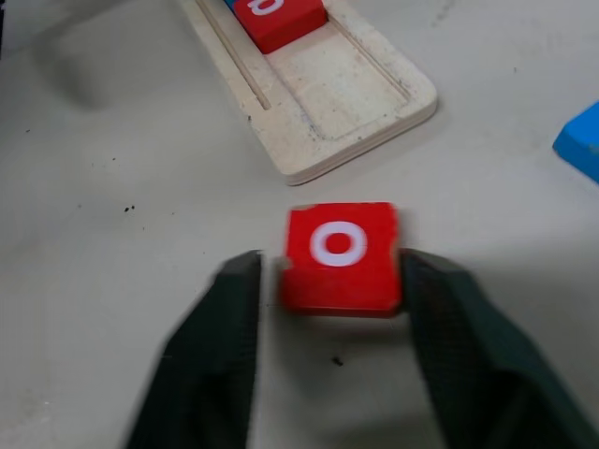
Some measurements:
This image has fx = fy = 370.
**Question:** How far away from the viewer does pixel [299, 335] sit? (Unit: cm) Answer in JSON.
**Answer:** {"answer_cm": 10.1}

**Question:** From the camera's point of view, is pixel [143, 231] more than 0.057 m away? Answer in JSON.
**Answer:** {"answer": true}

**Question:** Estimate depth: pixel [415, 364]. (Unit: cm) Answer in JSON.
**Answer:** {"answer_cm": 9.2}

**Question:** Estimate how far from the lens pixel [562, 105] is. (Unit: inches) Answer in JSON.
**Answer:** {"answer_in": 4.5}

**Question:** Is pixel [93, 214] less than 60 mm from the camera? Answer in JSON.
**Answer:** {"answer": false}

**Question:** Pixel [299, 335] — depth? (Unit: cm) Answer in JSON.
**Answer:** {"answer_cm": 10.1}

